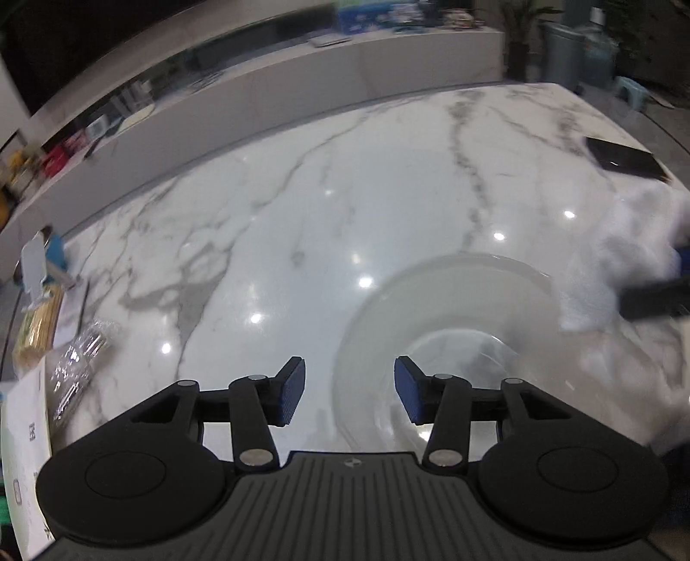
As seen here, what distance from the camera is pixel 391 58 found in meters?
1.219

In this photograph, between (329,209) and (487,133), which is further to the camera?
(487,133)

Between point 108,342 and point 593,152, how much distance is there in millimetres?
718

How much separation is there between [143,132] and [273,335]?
1.442 metres

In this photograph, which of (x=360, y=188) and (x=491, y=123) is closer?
(x=360, y=188)

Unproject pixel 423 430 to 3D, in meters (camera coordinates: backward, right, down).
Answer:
(-0.221, 0.054, 0.108)

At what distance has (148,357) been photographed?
0.293m

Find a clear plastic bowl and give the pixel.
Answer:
[457, 311]

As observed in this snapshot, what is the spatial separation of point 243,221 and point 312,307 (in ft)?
0.541

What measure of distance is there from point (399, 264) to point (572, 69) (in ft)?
6.372

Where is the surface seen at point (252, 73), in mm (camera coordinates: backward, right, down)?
(-1121, -428, -923)

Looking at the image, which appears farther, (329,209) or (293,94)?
(293,94)

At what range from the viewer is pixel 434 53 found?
1.231 meters

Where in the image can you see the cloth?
(621,255)

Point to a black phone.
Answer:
[625,162]

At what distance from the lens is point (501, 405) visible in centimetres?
8.9

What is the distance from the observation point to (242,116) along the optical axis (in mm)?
1273

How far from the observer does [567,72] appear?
1214mm

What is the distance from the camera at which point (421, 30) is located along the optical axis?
1165 mm

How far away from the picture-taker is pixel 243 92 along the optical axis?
46.31 inches
